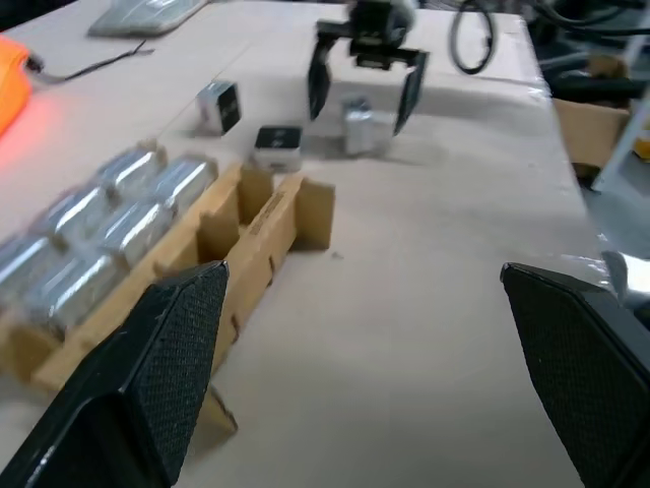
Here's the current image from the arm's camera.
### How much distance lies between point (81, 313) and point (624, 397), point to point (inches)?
about 8.3 in

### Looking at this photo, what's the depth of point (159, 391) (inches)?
about 2.5 in

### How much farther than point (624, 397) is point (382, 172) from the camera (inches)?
about 11.0 in

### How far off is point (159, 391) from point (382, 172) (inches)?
about 11.8 in

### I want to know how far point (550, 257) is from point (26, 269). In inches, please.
about 12.5 in

